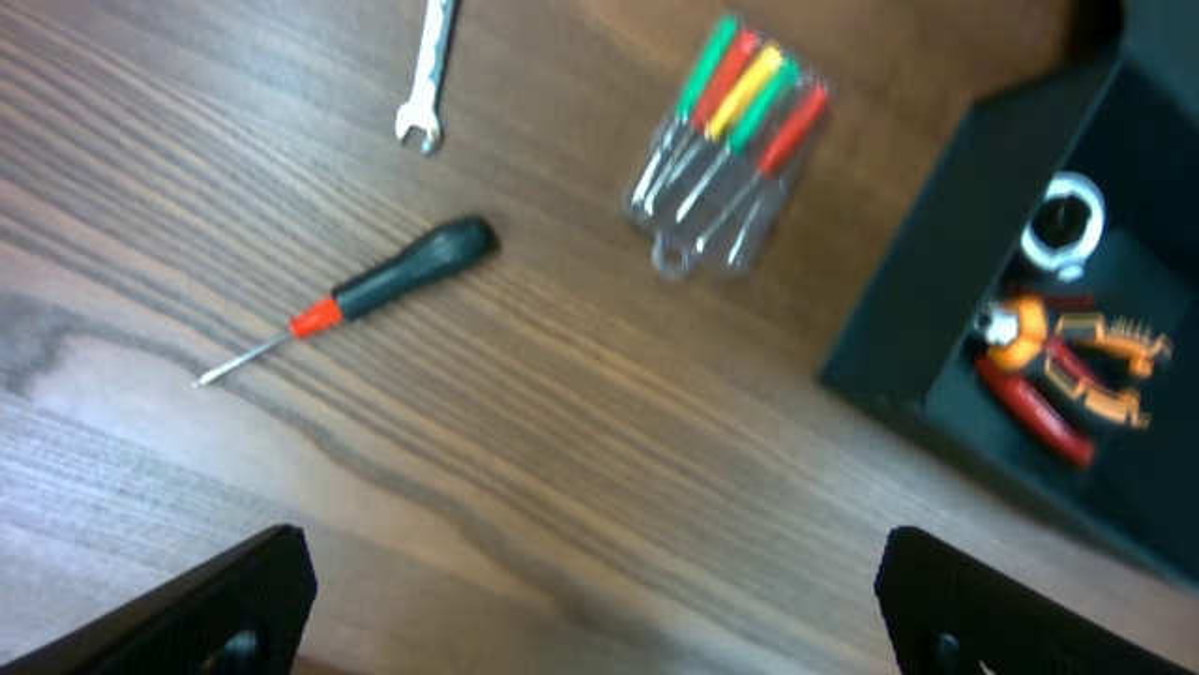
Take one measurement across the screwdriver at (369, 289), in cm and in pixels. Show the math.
Physical size: about 14.0 cm
Endpoints: (214, 367), (490, 229)
Size in the image = sqrt((490 - 214)^2 + (367 - 229)^2) = 309 px
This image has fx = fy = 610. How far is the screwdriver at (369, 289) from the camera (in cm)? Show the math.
Distance from the camera = focal length * physical size / size in the image = 610 * 14.0 / 309 = 27.6 cm
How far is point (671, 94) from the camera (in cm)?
30.2
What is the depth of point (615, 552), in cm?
31.7
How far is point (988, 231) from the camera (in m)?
0.274
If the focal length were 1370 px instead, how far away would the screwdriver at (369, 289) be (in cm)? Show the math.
Distance from the camera = focal length * physical size / size in the image = 1370 * 14.0 / 309 = 62.1 cm
